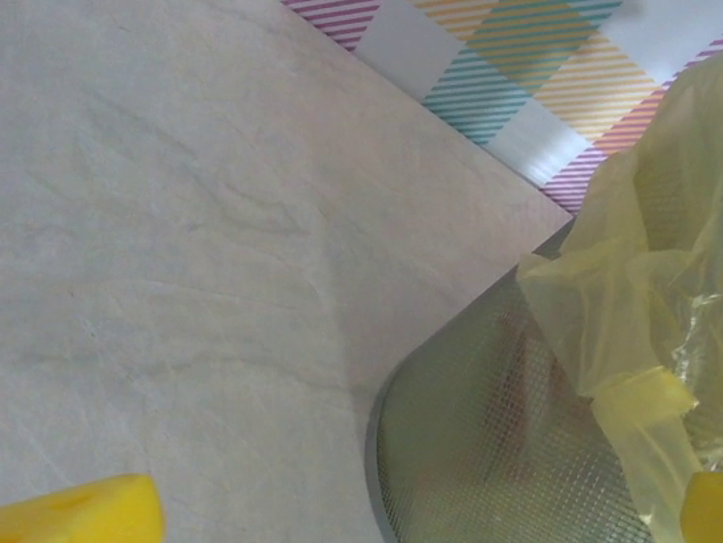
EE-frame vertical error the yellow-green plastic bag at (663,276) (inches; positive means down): -0.7
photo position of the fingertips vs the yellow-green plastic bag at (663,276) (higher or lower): lower
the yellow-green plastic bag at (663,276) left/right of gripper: right
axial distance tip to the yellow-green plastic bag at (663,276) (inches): 2.5
